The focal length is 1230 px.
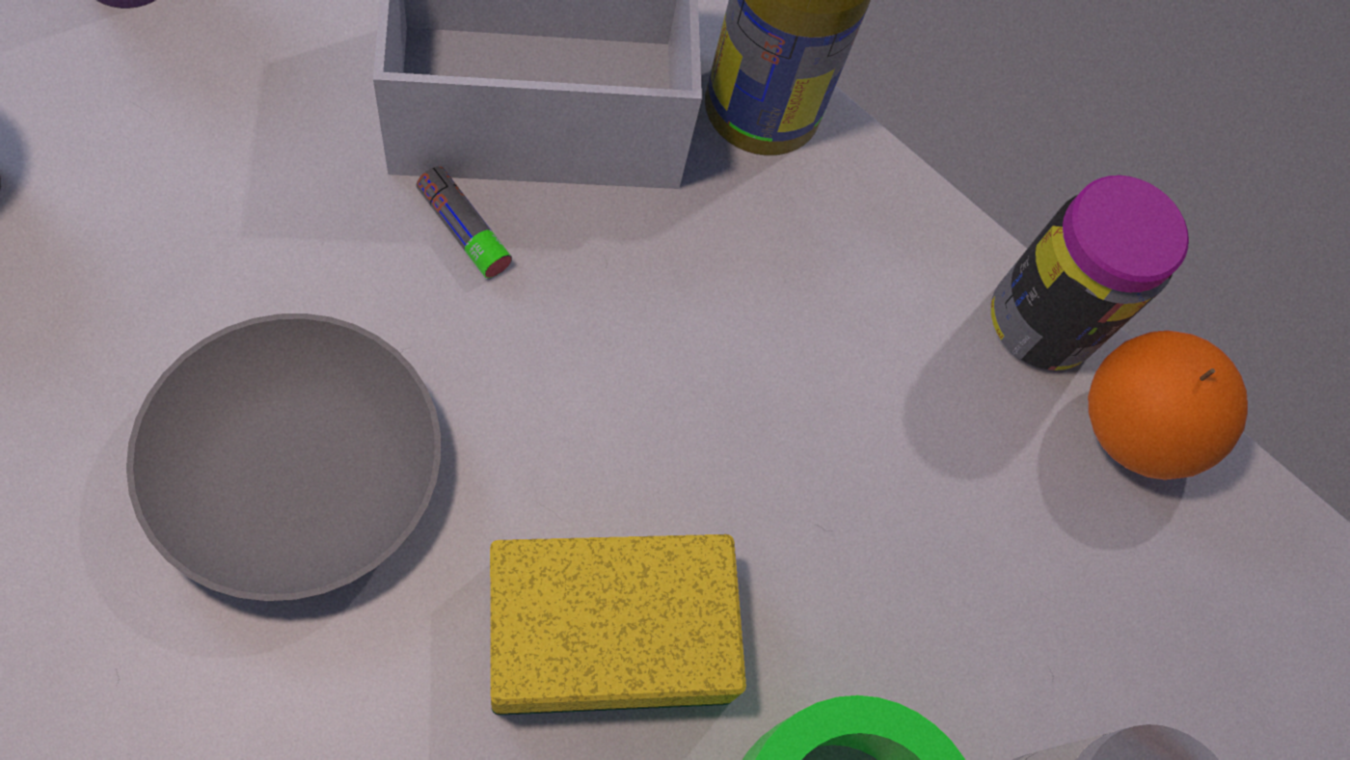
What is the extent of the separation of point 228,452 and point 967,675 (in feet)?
1.242

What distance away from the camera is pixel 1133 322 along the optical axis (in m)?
1.525

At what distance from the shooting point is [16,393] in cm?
60.1

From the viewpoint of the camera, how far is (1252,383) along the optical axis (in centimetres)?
151.4

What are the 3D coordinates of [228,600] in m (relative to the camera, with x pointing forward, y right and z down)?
(0.577, -0.209, 0.103)

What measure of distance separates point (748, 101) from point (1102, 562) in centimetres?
30.8

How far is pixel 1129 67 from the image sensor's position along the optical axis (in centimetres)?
168.1

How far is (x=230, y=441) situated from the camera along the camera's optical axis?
602 millimetres

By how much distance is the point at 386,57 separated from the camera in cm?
60.8

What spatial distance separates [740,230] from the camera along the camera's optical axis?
68.9 cm

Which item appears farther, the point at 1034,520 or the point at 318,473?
the point at 1034,520

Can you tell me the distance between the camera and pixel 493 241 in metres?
0.647

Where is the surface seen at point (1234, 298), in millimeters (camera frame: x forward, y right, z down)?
(1558, 708, -103)

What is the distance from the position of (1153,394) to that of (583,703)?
31.5cm

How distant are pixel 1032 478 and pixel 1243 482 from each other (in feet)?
0.395

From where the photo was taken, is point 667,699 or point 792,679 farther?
point 792,679

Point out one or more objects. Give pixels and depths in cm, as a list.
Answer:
- sponge [614, 623]: 55.7 cm
- bin [537, 112]: 62.3 cm

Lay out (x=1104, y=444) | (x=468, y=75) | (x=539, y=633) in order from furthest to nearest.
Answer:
(x=468, y=75) → (x=1104, y=444) → (x=539, y=633)
